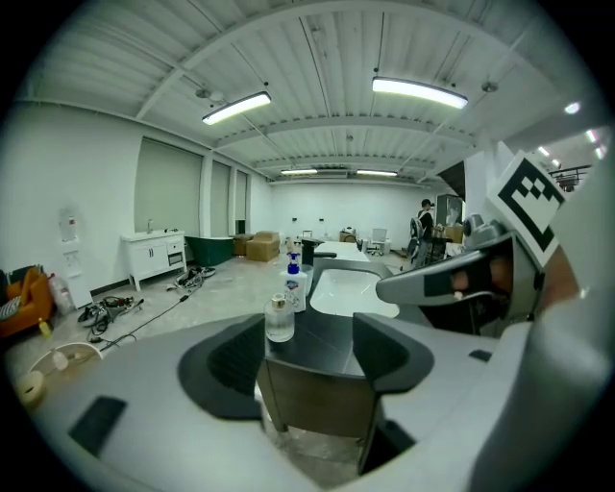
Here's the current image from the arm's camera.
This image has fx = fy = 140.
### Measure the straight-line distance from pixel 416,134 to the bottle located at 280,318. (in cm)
350.8 centimetres or so.

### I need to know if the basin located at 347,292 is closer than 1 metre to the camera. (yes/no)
yes

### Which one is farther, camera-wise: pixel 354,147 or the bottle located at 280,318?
Pixel 354,147 sits farther back.

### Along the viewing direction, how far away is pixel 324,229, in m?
The depth is 4.993 metres.

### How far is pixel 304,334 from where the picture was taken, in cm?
Somewhere near 29.3 centimetres.

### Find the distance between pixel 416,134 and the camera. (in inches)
Close to 77.7 inches.

